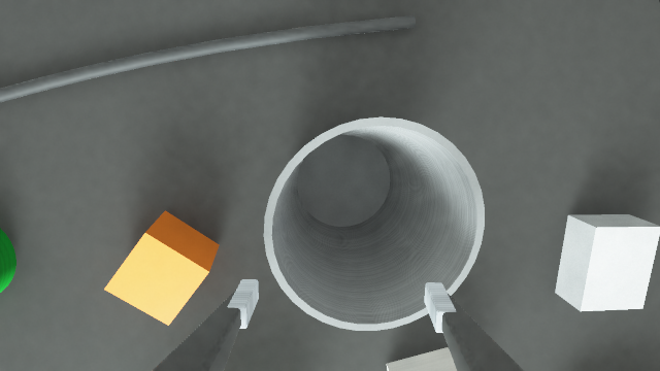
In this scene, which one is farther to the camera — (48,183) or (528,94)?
(528,94)

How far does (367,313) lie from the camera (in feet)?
0.555

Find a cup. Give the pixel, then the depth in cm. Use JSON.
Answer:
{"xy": [373, 223], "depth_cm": 23.3}

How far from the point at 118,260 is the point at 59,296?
0.129 feet

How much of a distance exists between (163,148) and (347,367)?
17.7 centimetres

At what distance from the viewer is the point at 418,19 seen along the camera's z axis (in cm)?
22.0

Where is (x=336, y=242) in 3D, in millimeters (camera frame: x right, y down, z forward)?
(4, 31, 220)

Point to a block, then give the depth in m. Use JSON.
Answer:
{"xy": [606, 262], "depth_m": 0.243}

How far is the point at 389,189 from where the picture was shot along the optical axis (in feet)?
0.776

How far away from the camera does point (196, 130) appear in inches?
8.66

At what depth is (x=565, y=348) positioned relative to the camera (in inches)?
11.19

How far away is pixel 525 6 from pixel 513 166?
0.294ft

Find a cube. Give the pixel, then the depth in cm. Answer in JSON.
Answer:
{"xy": [164, 268], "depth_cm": 19.9}

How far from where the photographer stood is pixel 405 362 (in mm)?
267

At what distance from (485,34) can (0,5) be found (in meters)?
0.245

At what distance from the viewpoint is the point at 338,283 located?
7.28 inches

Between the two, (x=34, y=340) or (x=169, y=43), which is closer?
(x=169, y=43)

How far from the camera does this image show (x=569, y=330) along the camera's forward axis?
0.281 metres

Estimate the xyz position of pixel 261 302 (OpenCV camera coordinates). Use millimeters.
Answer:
(-41, 71, 248)

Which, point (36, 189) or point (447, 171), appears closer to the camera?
point (447, 171)
